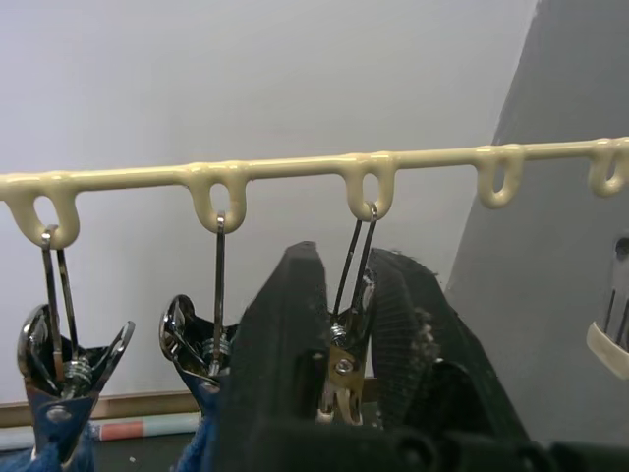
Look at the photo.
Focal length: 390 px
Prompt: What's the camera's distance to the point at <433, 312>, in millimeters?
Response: Approx. 73 mm.

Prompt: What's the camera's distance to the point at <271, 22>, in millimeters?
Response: Approx. 627 mm.

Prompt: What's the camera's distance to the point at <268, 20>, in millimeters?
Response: Approx. 626 mm.

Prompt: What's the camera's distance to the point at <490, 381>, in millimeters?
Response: Approx. 65 mm.

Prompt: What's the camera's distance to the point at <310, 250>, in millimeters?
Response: Approx. 95 mm.

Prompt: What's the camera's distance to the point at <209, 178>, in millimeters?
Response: Approx. 153 mm.

